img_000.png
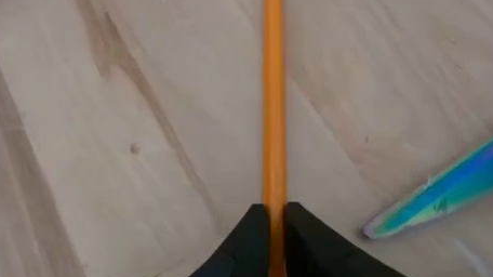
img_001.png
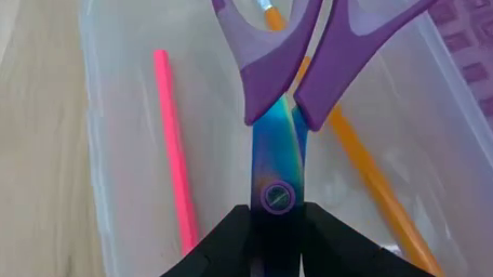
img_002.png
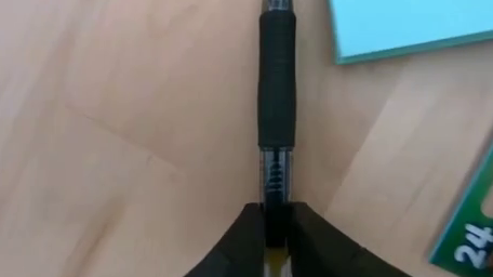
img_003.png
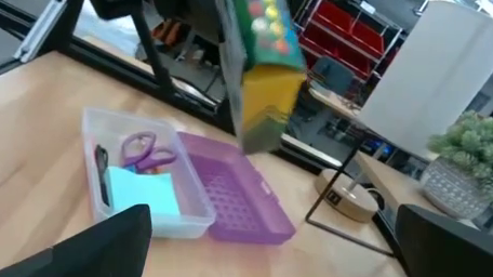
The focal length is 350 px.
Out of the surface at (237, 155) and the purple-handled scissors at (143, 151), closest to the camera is the purple-handled scissors at (143, 151).
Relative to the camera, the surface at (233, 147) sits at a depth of 0.600 m.
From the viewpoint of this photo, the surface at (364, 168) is 0.504 m away.
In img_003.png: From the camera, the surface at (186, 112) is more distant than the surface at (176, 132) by 0.206 m.
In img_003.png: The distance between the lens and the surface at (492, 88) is 4.790 m.
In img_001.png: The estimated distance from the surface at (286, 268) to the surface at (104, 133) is 0.118 m.
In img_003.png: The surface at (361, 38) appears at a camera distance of 4.037 m.
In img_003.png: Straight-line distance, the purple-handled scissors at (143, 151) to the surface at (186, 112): 0.252 m.
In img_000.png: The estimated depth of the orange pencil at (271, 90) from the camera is 0.120 m.
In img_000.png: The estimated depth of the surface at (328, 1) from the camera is 0.135 m.
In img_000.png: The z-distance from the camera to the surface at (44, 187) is 0.117 m.
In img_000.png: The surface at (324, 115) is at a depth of 0.120 m.
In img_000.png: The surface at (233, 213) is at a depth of 0.110 m.
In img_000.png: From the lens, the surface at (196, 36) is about 0.133 m away.
